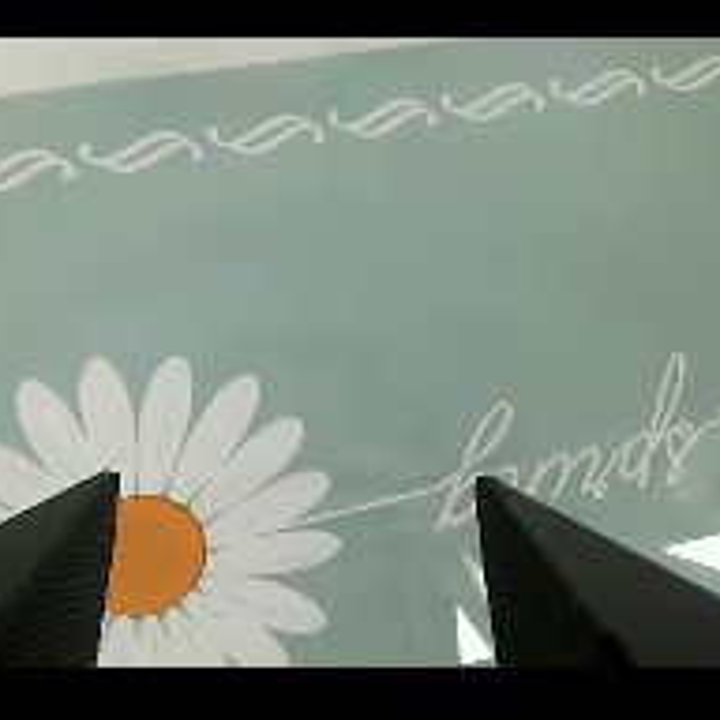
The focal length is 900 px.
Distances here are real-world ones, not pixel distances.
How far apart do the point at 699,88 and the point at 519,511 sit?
0.232 metres

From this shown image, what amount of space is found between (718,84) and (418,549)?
0.177 metres

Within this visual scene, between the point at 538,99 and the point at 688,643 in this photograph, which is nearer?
the point at 688,643

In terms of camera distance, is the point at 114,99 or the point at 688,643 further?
the point at 114,99

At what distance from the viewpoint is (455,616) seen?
0.301m

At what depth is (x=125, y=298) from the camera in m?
0.247

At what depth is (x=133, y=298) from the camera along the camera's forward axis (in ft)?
0.812

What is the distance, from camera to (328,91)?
10.02 inches

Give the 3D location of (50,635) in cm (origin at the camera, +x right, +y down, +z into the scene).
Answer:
(-3.2, 2.9, 9.2)

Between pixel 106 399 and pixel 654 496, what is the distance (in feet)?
0.620

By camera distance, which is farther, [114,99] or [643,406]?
[643,406]

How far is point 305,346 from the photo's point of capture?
10.49 inches

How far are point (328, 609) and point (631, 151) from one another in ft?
0.569

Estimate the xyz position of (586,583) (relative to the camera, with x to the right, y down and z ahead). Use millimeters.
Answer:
(22, 21, 88)

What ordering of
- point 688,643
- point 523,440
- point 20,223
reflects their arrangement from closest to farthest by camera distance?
point 688,643, point 20,223, point 523,440

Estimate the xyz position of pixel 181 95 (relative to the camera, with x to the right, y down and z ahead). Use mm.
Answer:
(-48, -72, 242)

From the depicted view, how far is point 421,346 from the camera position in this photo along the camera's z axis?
27.9 cm

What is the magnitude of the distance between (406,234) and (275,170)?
4.4 centimetres

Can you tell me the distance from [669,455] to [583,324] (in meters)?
0.060

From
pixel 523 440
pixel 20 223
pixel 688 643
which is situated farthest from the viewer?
pixel 523 440

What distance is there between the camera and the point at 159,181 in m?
0.244

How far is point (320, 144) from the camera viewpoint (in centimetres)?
25.7

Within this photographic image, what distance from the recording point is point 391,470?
0.283 meters
